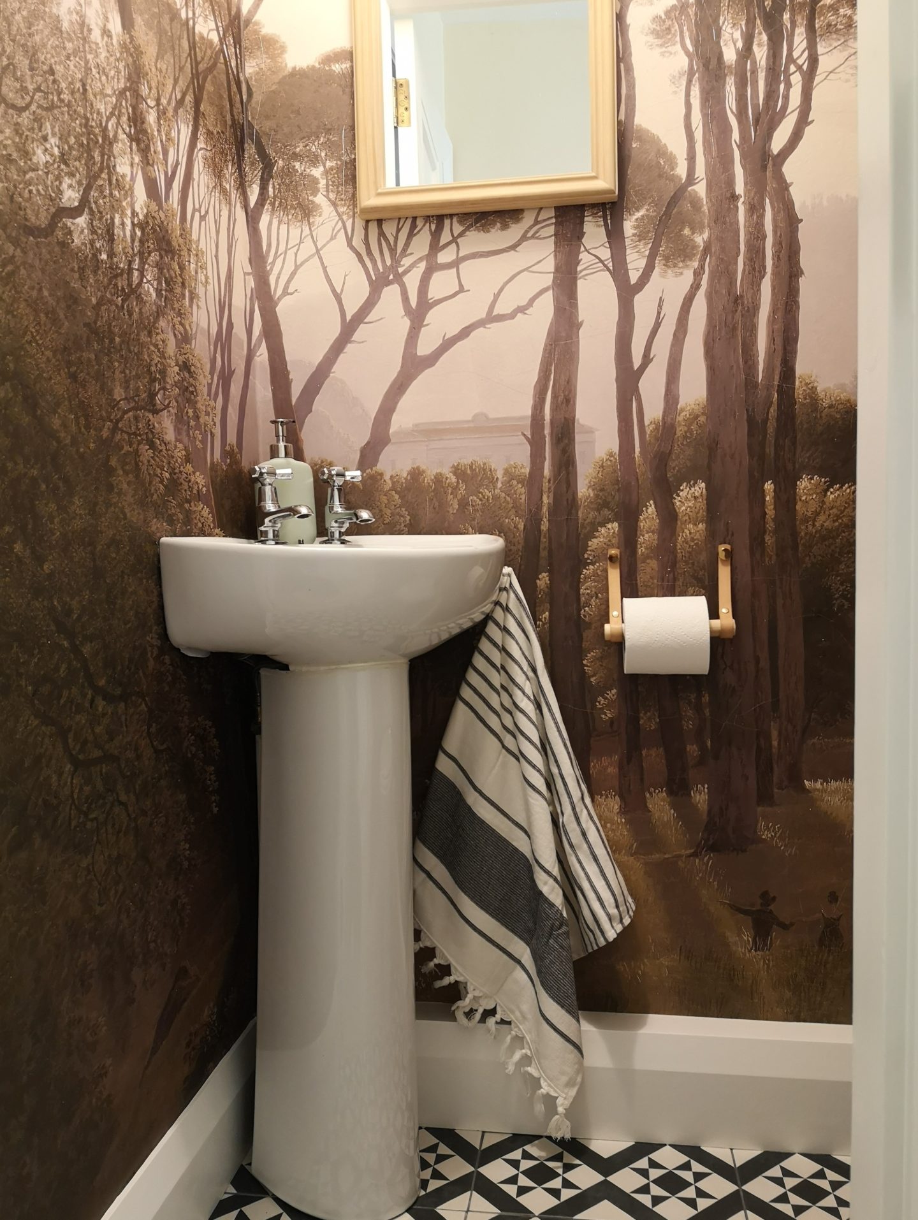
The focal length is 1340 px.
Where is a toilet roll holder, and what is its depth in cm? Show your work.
Location: (716, 624)
Edges: (609, 600), (731, 596)
Size in the image = √((731 - 609)² + (600 - 596)²) = 122 px
True size ≈ 15.0 cm
Distance = focal length × true size / size in the image = 1340 × 15.0 / 122 = 164.8 cm
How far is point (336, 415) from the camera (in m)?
1.73
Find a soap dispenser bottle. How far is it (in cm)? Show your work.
Location: (293, 487)
Edges: (281, 420), (303, 542)
Size in the image = √((303 - 281)² + (542 - 420)²) = 124 px
True size ≈ 14.9 cm
Distance = focal length × true size / size in the image = 1340 × 14.9 / 124 = 161.0 cm
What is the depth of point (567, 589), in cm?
169.5
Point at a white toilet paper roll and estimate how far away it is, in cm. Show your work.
Location: (667, 635)
Edges: (625, 630), (709, 640)
Size in the image = √((709 - 625)² + (640 - 630)²) = 85 px
True size ≈ 10.2 cm
Distance = focal length × true size / size in the image = 1340 × 10.2 / 85 = 160.8 cm
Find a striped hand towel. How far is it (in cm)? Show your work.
Location: (516, 856)
Edges: (507, 568), (551, 1134)
Size in the image = √((551 - 507)² + (1134 - 568)²) = 568 px
True size ≈ 69.7 cm
Distance = focal length × true size / size in the image = 1340 × 69.7 / 568 = 164.4 cm
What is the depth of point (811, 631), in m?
1.66
